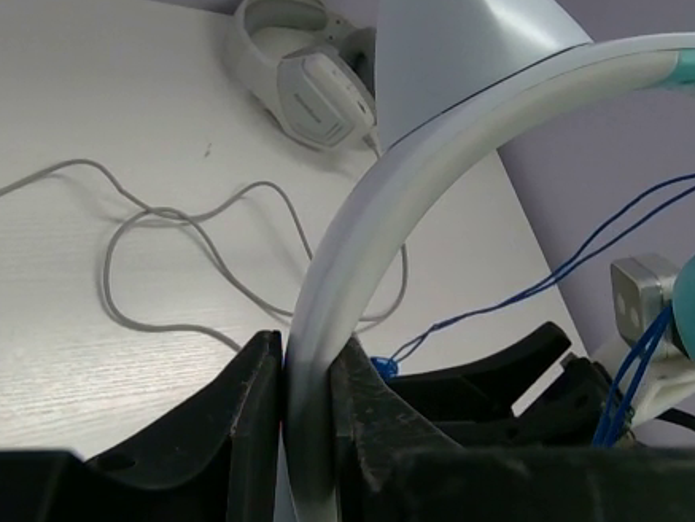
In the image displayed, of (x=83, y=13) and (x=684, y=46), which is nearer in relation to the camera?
(x=684, y=46)

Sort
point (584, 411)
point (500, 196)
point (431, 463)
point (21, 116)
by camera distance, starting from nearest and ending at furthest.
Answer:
1. point (431, 463)
2. point (584, 411)
3. point (21, 116)
4. point (500, 196)

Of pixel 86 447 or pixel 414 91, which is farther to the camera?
pixel 86 447

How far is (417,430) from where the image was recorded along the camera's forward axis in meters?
0.087

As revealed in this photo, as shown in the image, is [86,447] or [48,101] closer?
[86,447]

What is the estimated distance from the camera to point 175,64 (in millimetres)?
634

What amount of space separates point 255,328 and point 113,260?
0.436ft

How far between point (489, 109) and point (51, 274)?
0.435 m

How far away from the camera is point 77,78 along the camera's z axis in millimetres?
561

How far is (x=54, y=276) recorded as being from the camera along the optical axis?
0.470 m

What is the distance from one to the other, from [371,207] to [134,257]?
0.434 metres

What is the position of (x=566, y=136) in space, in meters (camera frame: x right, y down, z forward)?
(0.288, -0.163, 0.826)

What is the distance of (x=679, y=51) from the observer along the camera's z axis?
4.83 inches

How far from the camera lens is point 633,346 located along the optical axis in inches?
10.60

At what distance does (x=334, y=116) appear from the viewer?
63.2cm

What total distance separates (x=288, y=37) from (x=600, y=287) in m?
0.496

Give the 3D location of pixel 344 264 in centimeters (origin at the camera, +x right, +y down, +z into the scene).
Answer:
(-0.1, 0.1, 12.0)

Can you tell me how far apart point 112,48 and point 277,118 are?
174mm

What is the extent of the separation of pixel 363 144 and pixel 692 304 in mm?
600

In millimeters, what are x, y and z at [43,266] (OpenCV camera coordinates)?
(-233, 4, 469)

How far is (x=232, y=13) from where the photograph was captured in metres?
0.720

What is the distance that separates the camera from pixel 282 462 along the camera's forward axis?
129 millimetres

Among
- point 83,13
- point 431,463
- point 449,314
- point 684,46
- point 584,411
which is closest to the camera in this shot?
point 431,463
